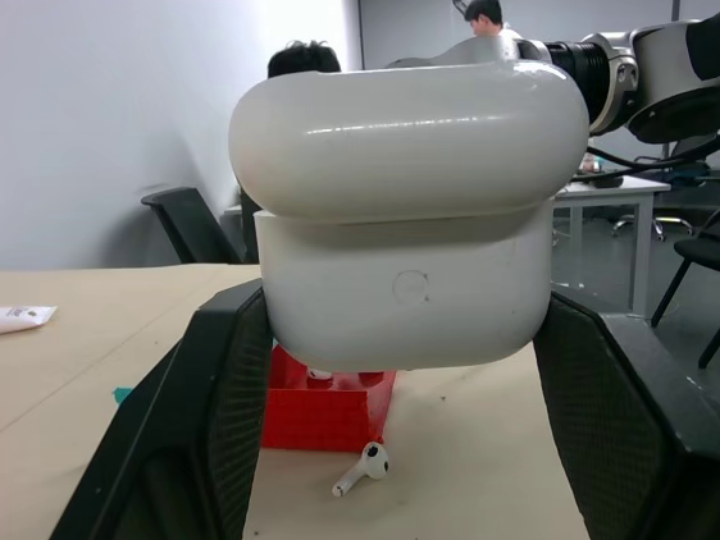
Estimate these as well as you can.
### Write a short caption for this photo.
Gripper holding a white earbud case

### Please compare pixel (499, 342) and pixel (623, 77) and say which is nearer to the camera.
Pixel (499, 342).

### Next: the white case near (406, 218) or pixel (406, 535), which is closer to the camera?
The white case near (406, 218).

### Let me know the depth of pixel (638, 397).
6.1 centimeters.

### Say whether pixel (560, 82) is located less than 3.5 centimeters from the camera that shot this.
No.

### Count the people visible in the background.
Two

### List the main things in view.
White earbud case, black gripper fingers, red box, white earbuds, white tube, tables, chairs, robot arm, people

